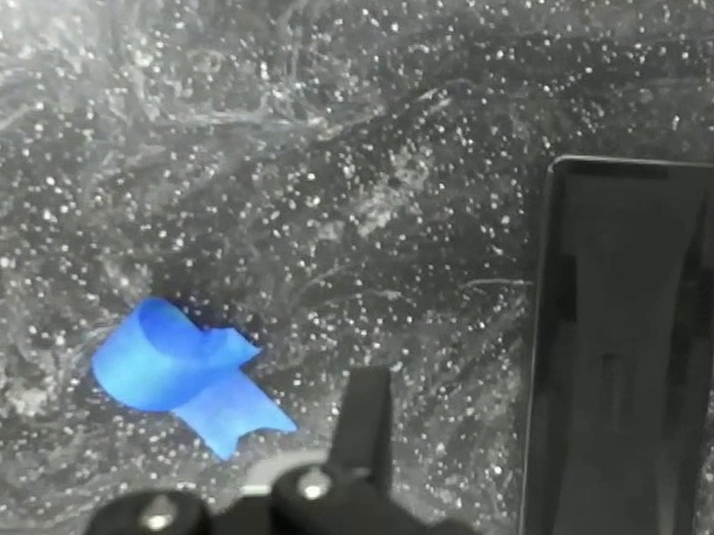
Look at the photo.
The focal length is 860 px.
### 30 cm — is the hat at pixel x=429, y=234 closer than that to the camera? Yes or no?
I can't spot any hat.

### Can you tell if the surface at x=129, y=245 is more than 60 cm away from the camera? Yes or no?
no

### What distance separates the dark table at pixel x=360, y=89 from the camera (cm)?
24.9 cm

